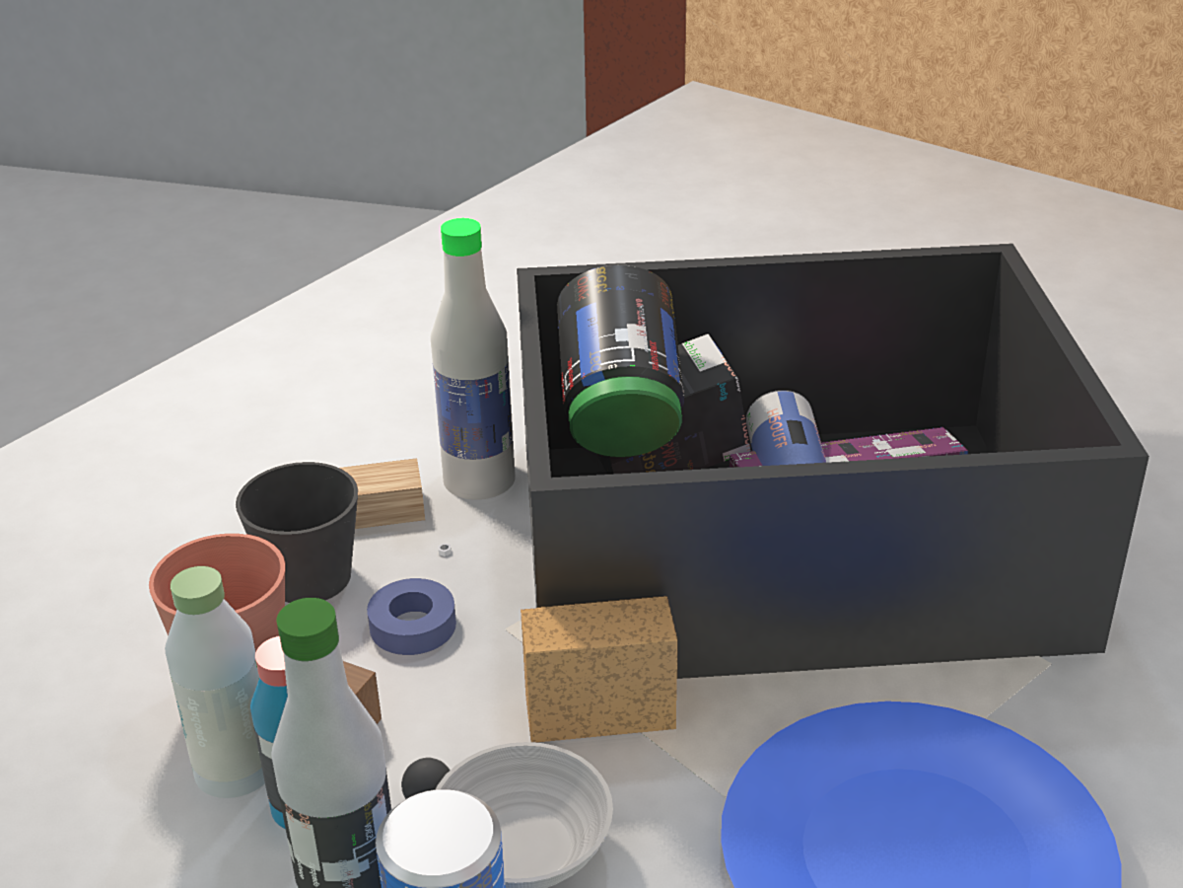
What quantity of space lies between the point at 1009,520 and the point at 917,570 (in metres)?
0.070

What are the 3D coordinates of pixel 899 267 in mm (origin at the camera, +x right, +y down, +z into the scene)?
(246, -141, 1238)

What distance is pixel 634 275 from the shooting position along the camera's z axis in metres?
1.140

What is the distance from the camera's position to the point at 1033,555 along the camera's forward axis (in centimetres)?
104.2

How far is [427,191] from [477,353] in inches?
99.83

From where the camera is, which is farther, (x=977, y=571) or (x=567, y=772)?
(x=977, y=571)

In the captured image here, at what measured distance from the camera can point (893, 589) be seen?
1050mm

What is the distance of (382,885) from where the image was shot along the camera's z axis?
81.9 centimetres

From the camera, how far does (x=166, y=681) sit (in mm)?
1092

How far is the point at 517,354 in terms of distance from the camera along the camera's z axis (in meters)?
1.448

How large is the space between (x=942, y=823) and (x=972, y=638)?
160mm

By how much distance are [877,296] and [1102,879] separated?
0.510m

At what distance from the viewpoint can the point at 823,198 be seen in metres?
1.708

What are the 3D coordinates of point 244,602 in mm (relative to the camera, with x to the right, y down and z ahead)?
(-242, 110, 1081)

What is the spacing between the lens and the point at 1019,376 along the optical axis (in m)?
1.208

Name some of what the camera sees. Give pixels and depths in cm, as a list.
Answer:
- bottle (214,685): 94.6 cm

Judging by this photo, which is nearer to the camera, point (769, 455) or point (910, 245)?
point (769, 455)

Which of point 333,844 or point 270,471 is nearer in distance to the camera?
point 333,844
